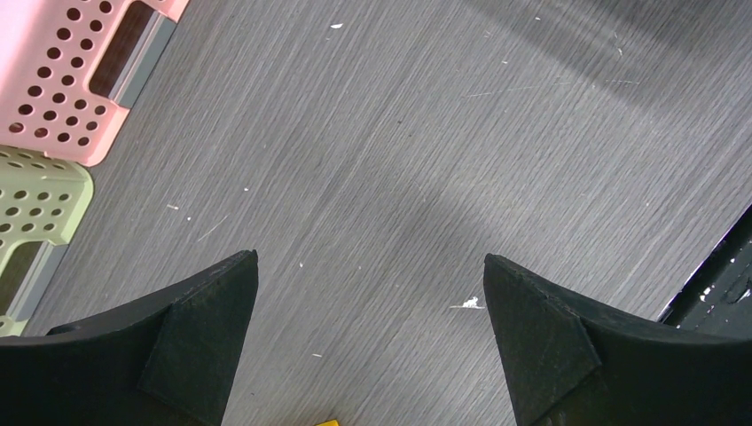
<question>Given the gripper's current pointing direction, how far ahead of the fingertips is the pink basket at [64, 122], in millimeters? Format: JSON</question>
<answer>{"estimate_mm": 155}</answer>
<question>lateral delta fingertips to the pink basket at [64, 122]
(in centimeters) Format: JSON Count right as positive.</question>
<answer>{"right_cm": -23.2}</answer>
